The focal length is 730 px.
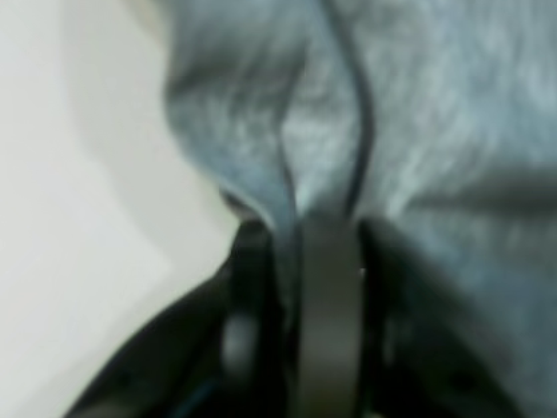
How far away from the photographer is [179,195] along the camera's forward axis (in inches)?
5.41

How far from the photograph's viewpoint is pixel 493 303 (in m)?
0.110

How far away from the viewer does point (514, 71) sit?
0.111 m

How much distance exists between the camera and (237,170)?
0.357ft

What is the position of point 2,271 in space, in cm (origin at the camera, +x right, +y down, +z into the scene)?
(-4.9, 1.2, 13.3)

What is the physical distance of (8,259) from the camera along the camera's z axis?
13.3 centimetres

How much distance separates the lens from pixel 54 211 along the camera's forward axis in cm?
13.5

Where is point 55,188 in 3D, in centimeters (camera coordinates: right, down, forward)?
(-4.0, -0.3, 13.5)

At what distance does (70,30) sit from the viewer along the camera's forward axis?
0.453 ft

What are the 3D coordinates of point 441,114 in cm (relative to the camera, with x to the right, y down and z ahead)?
(2.4, -1.3, 10.7)

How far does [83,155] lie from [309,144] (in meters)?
0.048

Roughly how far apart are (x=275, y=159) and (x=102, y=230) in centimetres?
4.2

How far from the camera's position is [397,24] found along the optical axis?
109 mm

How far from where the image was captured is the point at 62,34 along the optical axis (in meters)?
0.138
